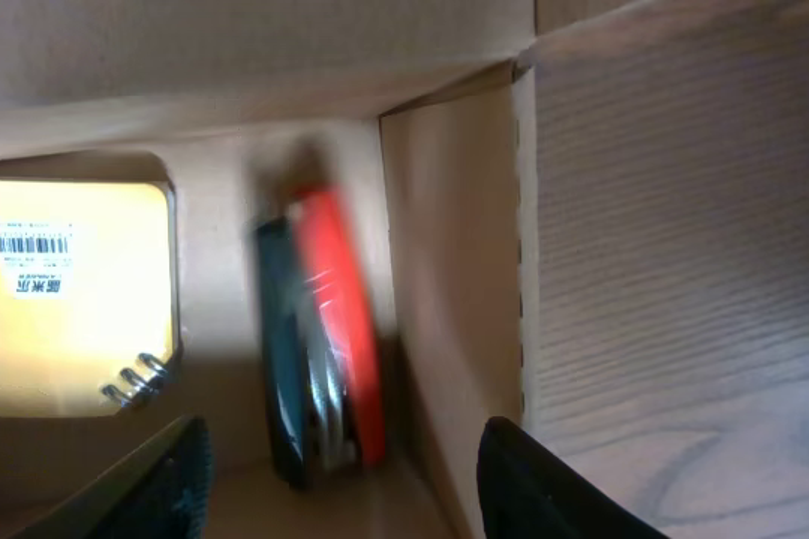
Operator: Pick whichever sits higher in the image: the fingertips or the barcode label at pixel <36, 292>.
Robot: The barcode label at pixel <36, 292>
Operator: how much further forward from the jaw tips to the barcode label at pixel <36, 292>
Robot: 6.3 centimetres
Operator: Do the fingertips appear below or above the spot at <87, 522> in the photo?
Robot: Above
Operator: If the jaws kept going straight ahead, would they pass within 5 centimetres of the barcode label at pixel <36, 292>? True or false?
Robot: False
